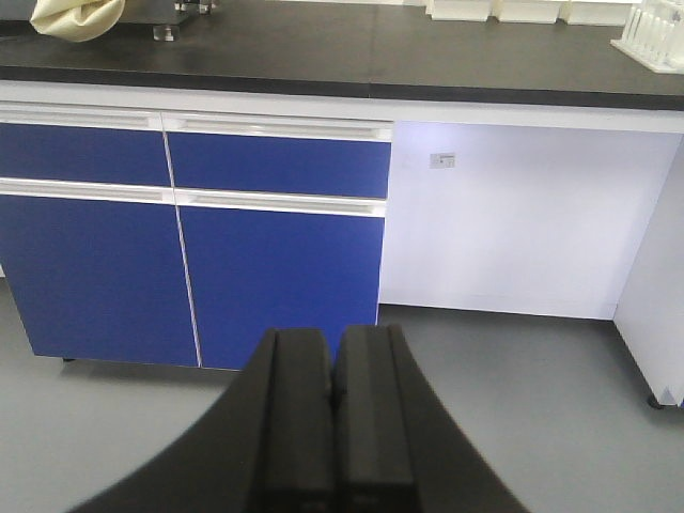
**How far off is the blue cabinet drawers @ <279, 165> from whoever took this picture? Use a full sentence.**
In camera coordinates, the blue cabinet drawers @ <279, 165> have a depth of 928 millimetres.

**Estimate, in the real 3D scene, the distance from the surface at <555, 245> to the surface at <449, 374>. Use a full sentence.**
The real-world distance between the surface at <555, 245> and the surface at <449, 374> is approximately 420 millimetres.

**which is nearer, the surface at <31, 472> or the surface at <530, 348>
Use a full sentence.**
When the surface at <31, 472> and the surface at <530, 348> are compared by distance to the camera, the closer is the surface at <31, 472>.

